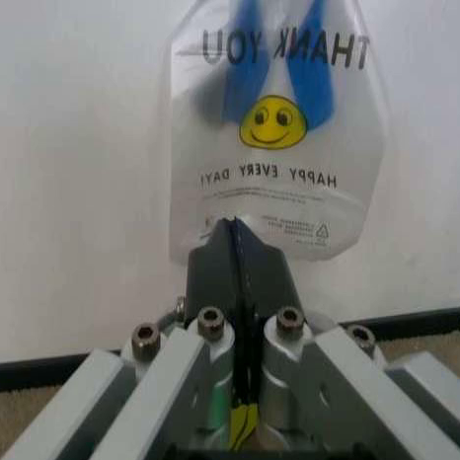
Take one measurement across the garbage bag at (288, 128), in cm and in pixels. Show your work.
Physical size: about 29.1 cm
Edge pixels: (171, 130), (387, 128)
Size in pixels = sqrt((387 - 171)^2 + (130 - 128)^2) = 216 px
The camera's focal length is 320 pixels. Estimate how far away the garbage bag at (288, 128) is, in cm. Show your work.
Distance from the camera = focal length * physical size / size in pixels = 320 * 29.1 / 216 = 43.1 cm
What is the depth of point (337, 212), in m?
0.49
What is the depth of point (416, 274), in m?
0.65
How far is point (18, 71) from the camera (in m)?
0.40
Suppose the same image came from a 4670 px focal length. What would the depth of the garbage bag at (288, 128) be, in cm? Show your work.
Distance from the camera = focal length * physical size / size in pixels = 4670 * 29.1 / 216 = 629.2 cm
